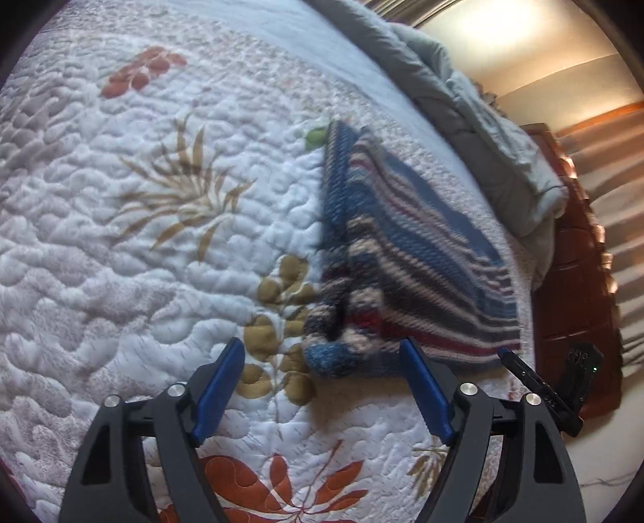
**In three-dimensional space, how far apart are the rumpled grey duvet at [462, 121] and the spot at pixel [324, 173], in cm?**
68.6 cm.

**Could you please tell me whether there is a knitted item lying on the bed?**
Yes, a knitted item is lying on the bed.

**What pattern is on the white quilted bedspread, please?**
Leaves in red, tan and olive

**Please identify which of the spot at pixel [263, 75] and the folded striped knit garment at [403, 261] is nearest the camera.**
The folded striped knit garment at [403, 261].

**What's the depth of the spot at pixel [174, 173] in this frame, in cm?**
12.1 cm.

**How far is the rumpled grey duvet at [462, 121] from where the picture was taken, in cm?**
56.5 cm.

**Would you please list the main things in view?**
Quilted bedspread, striped knit item, grey-blue bedding, dark wooden furniture, curtains, gripper fingers

